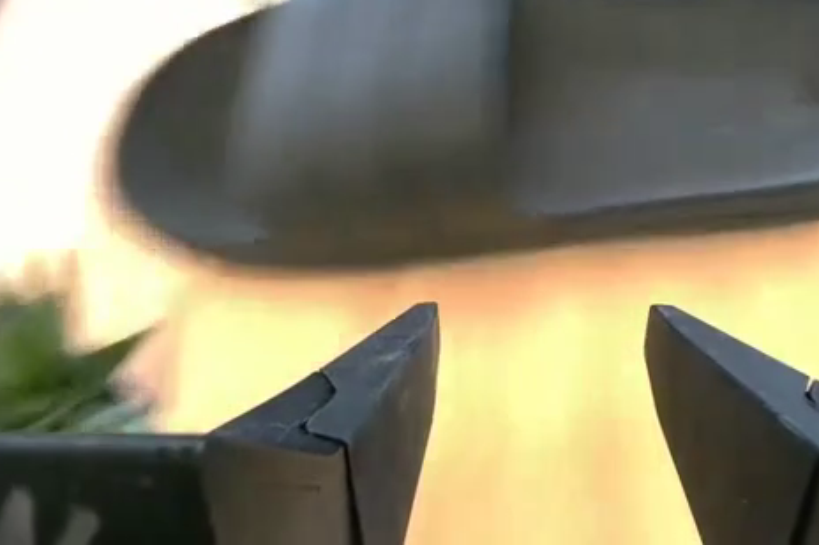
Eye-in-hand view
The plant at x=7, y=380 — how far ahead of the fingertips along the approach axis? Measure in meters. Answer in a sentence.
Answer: Measured along the approach axis, the fingertips are short of the plant at x=7, y=380 by 0.089 m.
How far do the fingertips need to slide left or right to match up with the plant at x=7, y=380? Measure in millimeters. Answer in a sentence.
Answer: Laterally, the plant at x=7, y=380 lies away from the gripper tips by 195 mm left.
